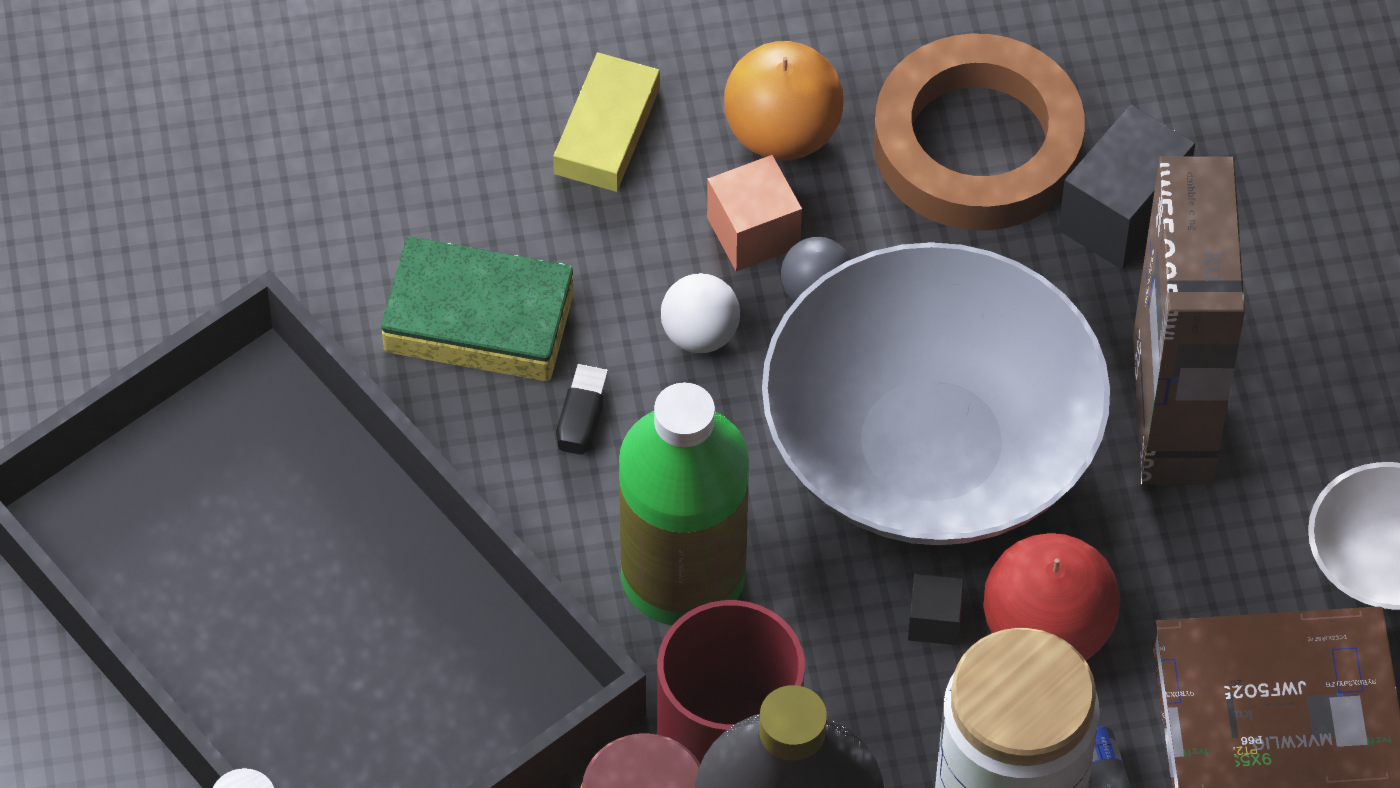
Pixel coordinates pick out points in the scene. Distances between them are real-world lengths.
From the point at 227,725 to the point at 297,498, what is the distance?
0.457ft

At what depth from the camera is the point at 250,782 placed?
2320mm

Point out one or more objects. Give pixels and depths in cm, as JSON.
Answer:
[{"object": "block", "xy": [1118, 186], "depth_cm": 271.2}, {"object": "cube", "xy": [753, 212], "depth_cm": 271.6}]

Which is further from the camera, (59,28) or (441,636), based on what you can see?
(59,28)

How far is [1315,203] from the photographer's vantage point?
9.081 feet

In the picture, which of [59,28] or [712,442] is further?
[59,28]

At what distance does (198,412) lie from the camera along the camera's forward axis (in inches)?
105.90

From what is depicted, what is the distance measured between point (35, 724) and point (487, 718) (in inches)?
9.21

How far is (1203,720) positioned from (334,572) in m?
0.462

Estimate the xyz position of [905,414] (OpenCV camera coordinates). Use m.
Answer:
(0.110, 0.011, 2.691)

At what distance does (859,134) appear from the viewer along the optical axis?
2790mm

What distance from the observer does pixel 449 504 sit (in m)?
2.640

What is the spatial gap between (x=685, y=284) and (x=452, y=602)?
21.6 cm

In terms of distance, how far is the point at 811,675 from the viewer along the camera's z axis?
261.2 cm

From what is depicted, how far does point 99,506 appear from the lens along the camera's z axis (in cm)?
265.9

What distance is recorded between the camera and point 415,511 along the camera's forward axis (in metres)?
2.659

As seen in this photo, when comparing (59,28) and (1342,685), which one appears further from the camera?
(59,28)

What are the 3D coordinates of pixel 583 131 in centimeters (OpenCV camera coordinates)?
(-6.4, -14.5, 276.7)
